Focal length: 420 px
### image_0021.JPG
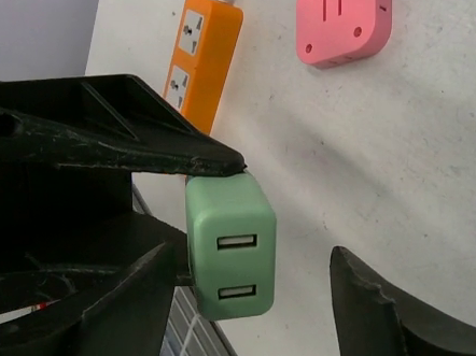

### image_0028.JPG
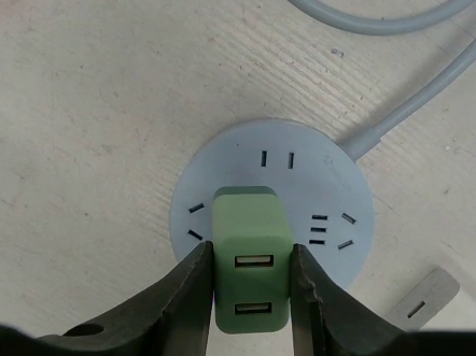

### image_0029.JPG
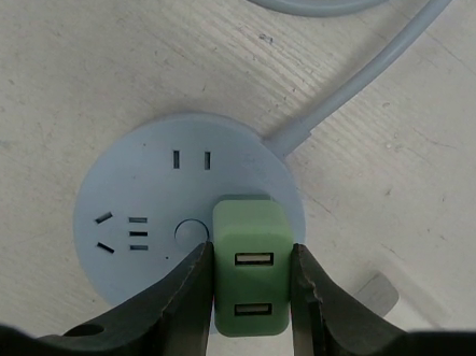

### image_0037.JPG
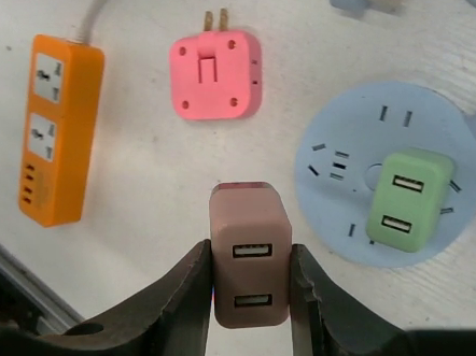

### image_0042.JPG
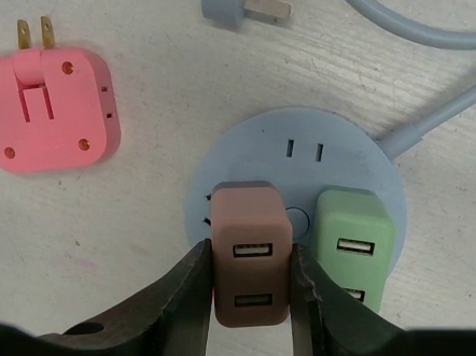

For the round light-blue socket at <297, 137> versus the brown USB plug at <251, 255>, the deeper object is the round light-blue socket.
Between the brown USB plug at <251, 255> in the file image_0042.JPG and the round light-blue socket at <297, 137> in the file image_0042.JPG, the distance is 6.9 cm.
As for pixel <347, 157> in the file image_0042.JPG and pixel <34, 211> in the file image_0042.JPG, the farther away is pixel <34, 211> in the file image_0042.JPG.
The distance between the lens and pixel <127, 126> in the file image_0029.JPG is 20.3 cm.
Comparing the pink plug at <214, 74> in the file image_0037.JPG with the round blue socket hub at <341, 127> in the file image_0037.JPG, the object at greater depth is the pink plug.
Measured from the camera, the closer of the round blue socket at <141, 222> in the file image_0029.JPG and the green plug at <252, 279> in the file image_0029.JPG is the green plug.
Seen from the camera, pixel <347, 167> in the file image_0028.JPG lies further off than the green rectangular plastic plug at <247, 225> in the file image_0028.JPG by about 5.8 cm.
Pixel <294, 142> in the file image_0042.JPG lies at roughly 18.2 cm from the camera.
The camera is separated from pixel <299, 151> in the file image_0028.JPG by 19.7 cm.
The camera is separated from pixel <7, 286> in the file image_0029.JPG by 21.9 cm.
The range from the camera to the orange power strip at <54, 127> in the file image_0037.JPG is 35.8 cm.
